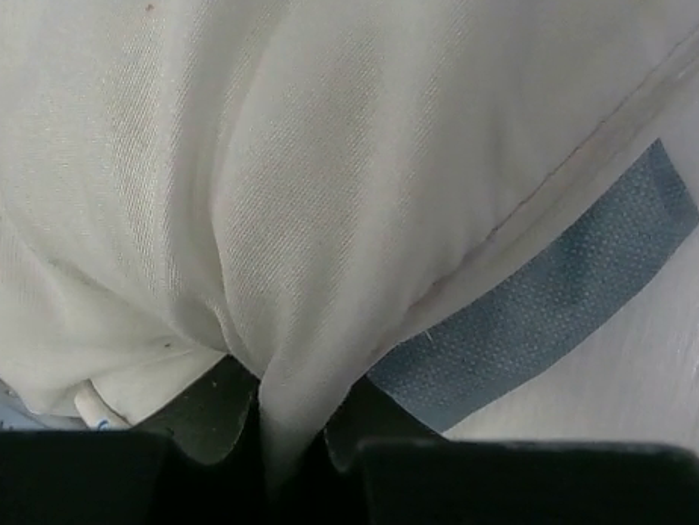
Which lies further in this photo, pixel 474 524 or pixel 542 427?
pixel 542 427

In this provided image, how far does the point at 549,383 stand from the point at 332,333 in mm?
216

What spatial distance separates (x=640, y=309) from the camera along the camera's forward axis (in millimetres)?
263

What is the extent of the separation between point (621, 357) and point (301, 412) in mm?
223

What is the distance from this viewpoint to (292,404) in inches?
3.39

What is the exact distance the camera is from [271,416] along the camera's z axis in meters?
0.085

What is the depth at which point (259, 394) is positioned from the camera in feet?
0.300

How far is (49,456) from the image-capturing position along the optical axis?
1.29 inches

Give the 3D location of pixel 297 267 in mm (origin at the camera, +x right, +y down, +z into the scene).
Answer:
(-8, 1, 88)

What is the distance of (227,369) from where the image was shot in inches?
4.09

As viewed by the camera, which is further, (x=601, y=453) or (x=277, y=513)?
(x=277, y=513)

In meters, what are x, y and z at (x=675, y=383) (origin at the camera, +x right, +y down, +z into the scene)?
(0.136, 0.051, 0.260)

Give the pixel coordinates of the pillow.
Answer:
[198, 99]

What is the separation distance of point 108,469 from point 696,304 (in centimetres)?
27.3

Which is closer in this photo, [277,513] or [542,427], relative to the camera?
[277,513]

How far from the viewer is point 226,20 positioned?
0.284ft

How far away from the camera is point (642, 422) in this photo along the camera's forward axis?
0.871 feet

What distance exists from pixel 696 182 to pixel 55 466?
0.278 meters
